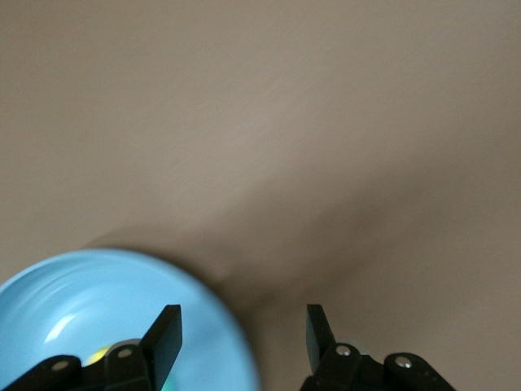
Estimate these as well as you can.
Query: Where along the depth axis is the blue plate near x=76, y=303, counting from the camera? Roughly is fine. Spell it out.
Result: Twenty-two centimetres.
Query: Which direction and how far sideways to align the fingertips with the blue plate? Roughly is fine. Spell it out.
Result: Left by twelve centimetres.
